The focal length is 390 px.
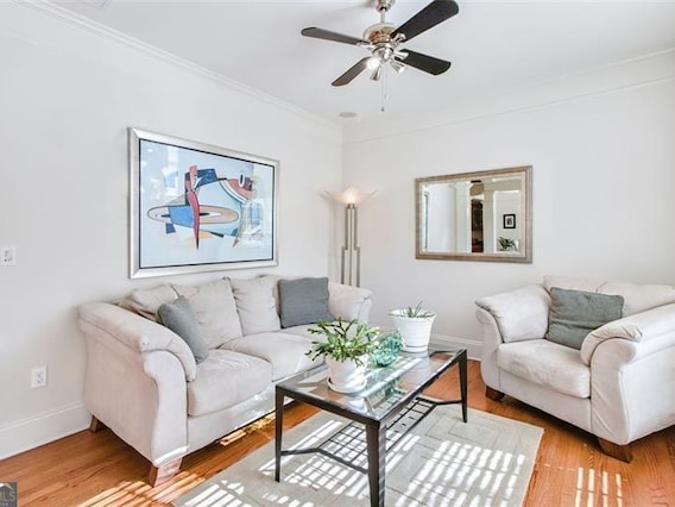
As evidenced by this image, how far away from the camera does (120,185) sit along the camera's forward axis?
2.60 m

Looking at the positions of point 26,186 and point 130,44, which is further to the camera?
point 130,44

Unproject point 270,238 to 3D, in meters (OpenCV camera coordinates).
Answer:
(-0.66, -0.15, 3.77)

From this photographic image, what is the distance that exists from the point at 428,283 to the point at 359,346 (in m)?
2.49

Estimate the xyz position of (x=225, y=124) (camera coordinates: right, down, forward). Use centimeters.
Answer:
(-97, -112, 333)

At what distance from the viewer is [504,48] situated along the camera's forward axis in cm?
282

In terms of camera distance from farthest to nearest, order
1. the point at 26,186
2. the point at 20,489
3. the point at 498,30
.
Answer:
the point at 498,30
the point at 26,186
the point at 20,489

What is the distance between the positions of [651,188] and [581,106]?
85cm

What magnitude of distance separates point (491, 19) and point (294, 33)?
1.25 m

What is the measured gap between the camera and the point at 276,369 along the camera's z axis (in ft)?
8.01

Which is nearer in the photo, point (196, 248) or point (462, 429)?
point (462, 429)

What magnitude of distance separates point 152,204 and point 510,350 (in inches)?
106

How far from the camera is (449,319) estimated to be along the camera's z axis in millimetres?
4009

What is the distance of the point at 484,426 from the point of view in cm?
248

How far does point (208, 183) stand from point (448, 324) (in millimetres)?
2685

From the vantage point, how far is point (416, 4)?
2257mm

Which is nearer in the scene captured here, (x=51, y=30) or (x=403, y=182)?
(x=51, y=30)

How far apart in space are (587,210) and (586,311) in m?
1.00

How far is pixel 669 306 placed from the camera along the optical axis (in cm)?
247

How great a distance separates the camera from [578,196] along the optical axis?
3330mm

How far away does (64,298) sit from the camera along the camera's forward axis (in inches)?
92.0

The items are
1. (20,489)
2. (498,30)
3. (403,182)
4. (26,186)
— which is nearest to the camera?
(20,489)

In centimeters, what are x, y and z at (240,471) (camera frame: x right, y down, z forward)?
(-50, 112, 199)
